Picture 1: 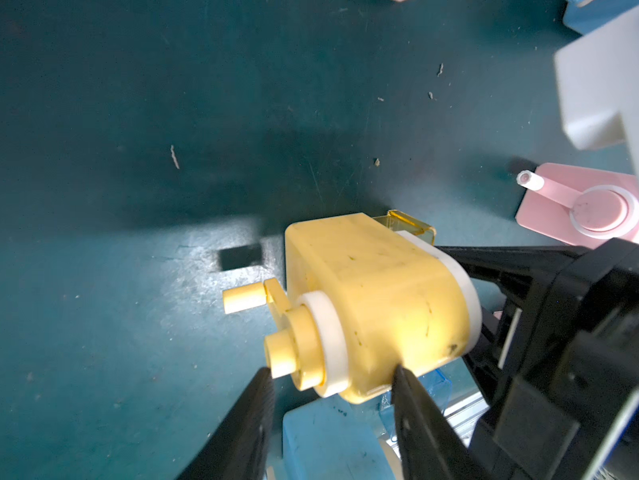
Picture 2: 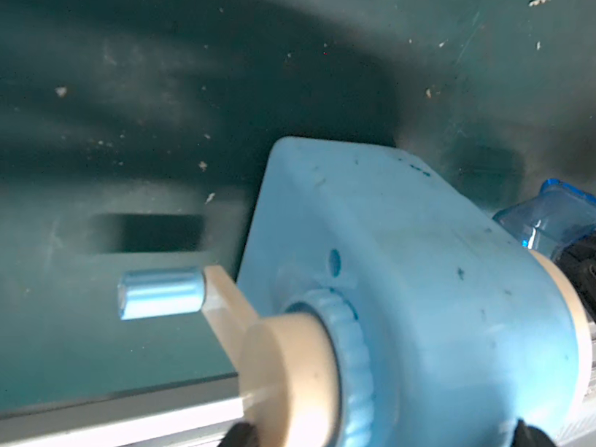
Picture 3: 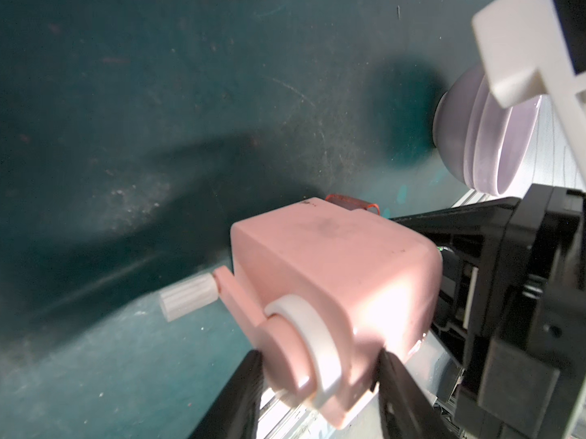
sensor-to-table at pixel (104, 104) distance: 9 cm
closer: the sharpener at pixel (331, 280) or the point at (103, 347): the sharpener at pixel (331, 280)
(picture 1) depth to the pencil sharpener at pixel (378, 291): 9 cm
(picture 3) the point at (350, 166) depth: 17 cm
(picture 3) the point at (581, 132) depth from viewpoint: 6 cm
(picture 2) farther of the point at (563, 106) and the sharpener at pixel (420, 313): the point at (563, 106)
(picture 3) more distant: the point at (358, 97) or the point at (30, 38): the point at (358, 97)
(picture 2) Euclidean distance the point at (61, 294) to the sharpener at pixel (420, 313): 10 cm
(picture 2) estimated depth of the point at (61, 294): 14 cm
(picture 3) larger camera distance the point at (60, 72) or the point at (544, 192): the point at (544, 192)
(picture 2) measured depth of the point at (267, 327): 9 cm
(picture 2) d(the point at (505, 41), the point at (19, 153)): 14 cm
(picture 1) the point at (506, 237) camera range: 23 cm
